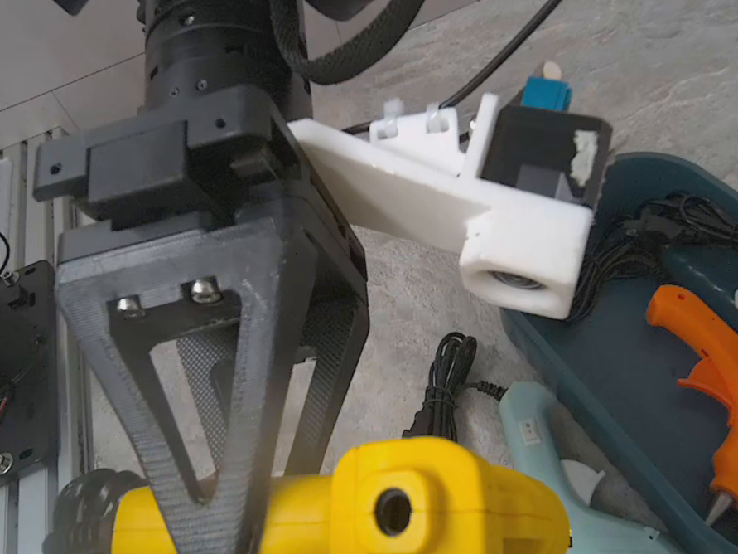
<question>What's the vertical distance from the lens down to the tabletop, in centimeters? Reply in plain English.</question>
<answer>The camera is at 35.6 cm.</answer>
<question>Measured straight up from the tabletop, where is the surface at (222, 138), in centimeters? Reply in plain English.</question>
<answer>Its height is 27.1 cm.</answer>
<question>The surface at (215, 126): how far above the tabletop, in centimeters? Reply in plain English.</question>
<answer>It's 27.3 cm up.</answer>
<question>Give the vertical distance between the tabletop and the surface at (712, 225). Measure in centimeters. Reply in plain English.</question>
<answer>Its height is 5.5 cm.</answer>
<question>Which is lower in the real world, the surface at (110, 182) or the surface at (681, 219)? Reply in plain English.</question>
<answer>The surface at (681, 219) is lower.</answer>
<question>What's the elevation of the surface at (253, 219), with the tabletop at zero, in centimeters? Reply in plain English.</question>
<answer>It's 25.2 cm up.</answer>
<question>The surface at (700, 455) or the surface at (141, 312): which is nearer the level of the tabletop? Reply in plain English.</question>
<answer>The surface at (700, 455) is lower.</answer>
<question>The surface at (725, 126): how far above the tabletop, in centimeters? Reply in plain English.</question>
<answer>Its height is 0.0 cm.</answer>
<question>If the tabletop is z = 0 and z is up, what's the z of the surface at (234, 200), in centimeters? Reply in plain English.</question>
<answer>It's 25.4 cm up.</answer>
